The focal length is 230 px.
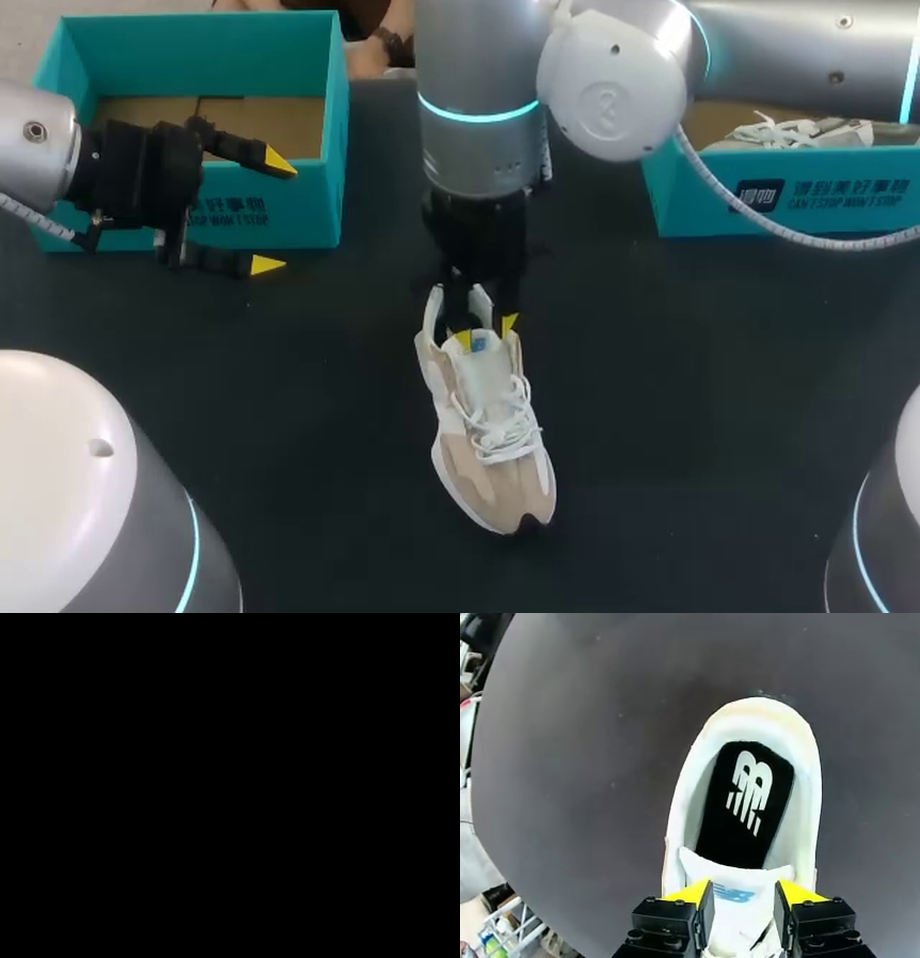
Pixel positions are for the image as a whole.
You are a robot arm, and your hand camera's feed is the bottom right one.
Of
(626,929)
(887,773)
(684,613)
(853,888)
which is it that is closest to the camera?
(887,773)

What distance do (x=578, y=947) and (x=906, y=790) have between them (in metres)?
0.598

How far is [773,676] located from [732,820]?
136 millimetres

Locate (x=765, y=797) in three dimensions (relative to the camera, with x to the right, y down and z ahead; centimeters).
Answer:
(5.3, 0.8, 15.3)

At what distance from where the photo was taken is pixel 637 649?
21.9cm

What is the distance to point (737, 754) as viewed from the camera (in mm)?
156

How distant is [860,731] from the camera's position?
0.523ft

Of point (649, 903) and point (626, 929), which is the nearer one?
point (649, 903)

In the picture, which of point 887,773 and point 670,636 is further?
point 670,636

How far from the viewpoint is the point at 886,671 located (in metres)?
0.140

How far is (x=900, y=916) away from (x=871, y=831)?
5.87 inches

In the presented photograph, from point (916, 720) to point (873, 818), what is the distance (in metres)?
0.120

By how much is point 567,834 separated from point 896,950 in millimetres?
513

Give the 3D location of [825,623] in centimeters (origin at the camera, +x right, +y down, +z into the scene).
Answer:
(12.4, -17.3, 15.5)

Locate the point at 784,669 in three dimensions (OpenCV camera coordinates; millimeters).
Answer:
(82, -111, 176)

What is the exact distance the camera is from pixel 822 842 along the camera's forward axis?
182 millimetres

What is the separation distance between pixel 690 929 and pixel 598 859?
0.759 ft

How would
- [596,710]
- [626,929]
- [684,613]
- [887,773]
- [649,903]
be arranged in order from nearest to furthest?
1. [649,903]
2. [887,773]
3. [684,613]
4. [596,710]
5. [626,929]

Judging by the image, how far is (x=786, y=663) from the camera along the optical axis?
0.175 m

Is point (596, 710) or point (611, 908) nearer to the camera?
point (596, 710)

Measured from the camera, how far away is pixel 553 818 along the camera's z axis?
0.945 feet

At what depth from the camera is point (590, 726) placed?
0.810ft

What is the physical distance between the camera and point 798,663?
0.171 m
